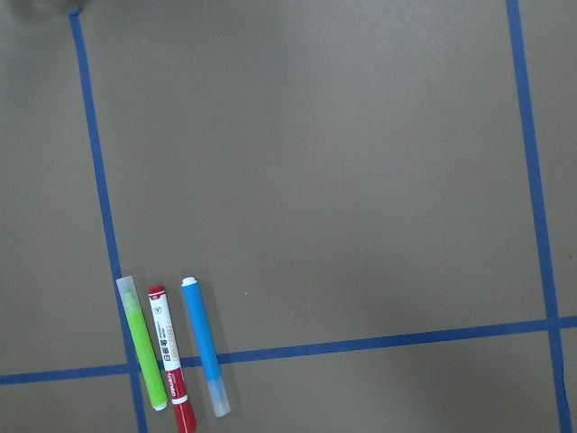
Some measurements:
Operator: What's the depth of the spot at pixel (313, 407) in this frame?
(A) 39.3 centimetres (B) 176.6 centimetres (C) 83.3 centimetres
Robot: A
Operator: What's the depth of the spot at pixel (550, 93) in this frame?
(A) 21.1 centimetres (B) 35.8 centimetres
Robot: B
Operator: What's the depth of the spot at pixel (566, 230) in this frame?
(A) 50.4 centimetres (B) 70.6 centimetres (C) 36.0 centimetres
Robot: C
Operator: What's the depth of the spot at pixel (526, 50) in this frame?
(A) 35.9 centimetres (B) 70.5 centimetres
Robot: A
Operator: What's the depth of the spot at pixel (119, 29) in this frame?
(A) 26.5 centimetres (B) 61.3 centimetres (C) 40.3 centimetres (D) 93.1 centimetres
Robot: C
